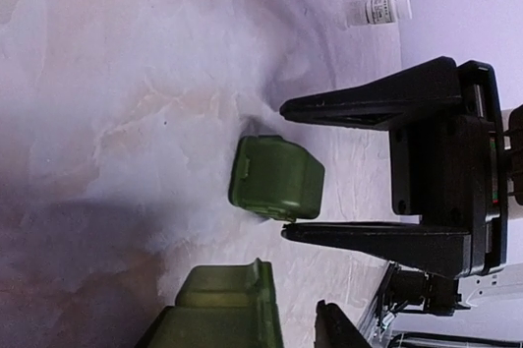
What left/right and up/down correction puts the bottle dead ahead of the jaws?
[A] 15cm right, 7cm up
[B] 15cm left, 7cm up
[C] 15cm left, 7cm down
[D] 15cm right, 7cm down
A
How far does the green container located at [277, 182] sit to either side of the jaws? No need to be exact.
1cm right
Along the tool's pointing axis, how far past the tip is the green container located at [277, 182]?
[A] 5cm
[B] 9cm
A
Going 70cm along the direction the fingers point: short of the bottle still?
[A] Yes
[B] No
B
